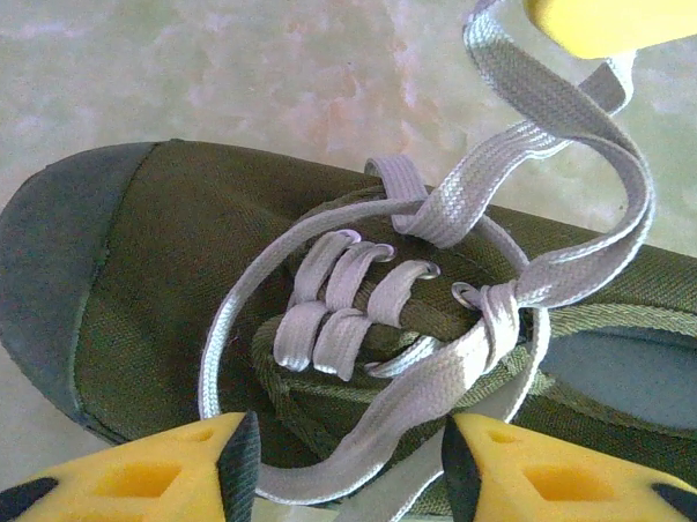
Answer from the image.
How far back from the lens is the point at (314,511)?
roughly 5.4 inches
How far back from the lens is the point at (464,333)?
roughly 3.5 inches
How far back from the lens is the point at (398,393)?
roughly 3.5 inches
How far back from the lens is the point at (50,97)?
roughly 7.7 inches
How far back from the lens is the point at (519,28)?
roughly 9.1 inches
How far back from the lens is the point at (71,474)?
roughly 2.6 inches
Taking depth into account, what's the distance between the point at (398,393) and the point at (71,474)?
roughly 2.2 inches
